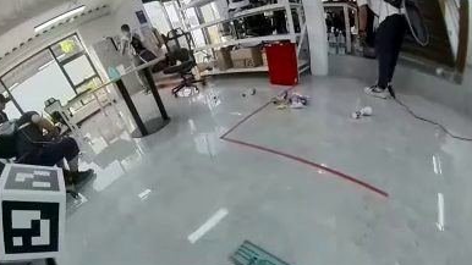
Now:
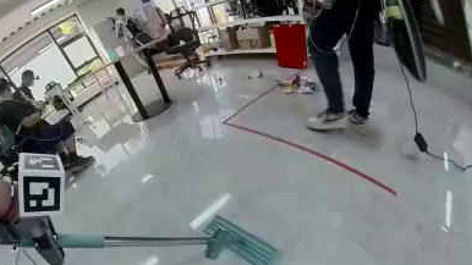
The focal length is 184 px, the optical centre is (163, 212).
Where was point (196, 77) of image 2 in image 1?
[191, 96]
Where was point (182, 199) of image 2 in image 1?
[183, 210]
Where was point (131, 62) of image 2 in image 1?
[130, 81]
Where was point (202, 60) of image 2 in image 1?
[197, 79]
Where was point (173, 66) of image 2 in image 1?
[169, 85]
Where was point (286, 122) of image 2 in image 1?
[279, 136]
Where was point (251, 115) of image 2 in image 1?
[246, 130]
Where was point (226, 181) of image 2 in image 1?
[224, 192]
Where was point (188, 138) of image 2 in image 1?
[187, 153]
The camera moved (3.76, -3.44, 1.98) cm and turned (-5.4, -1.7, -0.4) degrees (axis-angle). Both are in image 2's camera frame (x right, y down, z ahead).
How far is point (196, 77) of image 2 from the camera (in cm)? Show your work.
Same point in image 1: (191, 96)
Lens distortion: too large to triangulate
Depth ≈ 215.7 cm
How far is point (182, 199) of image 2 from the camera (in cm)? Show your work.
Same point in image 1: (183, 210)
Lens distortion: small
Without the rotation = (183, 210) rotated by (5.4, 1.7, 0.4) degrees = (189, 193)
Parallax in x = 189 − 182 = 7 px, too small to triangulate
Depth ≈ 98.3 cm
